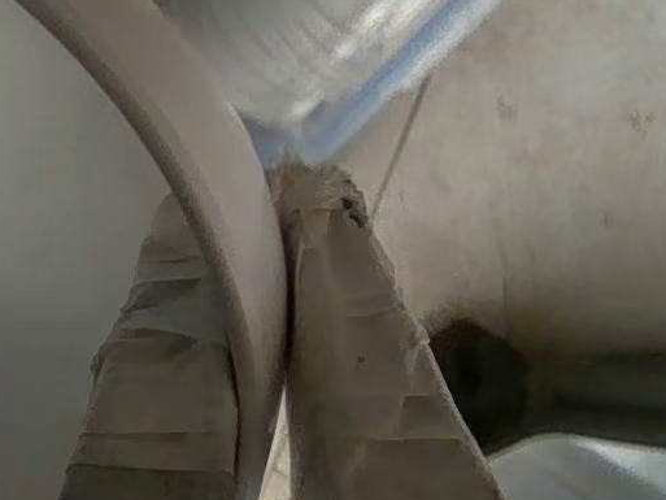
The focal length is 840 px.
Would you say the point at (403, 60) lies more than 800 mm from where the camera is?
no
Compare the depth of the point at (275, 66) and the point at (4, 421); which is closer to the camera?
the point at (4, 421)
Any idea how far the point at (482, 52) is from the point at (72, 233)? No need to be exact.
549 mm
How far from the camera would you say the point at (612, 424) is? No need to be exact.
484 mm
